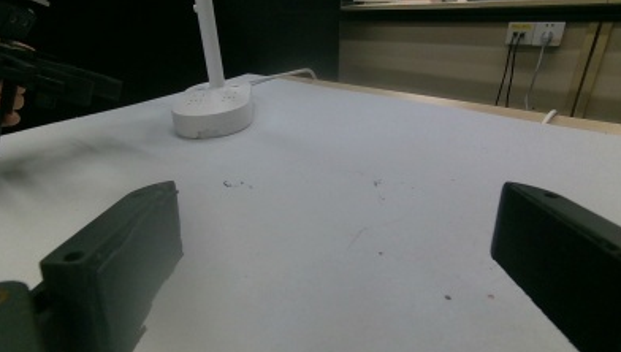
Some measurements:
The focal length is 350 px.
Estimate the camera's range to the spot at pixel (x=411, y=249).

215 mm

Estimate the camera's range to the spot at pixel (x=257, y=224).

247 mm

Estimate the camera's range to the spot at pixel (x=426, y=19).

1453 mm

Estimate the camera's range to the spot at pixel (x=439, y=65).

1488 mm

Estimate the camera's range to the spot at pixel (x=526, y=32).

1240 mm

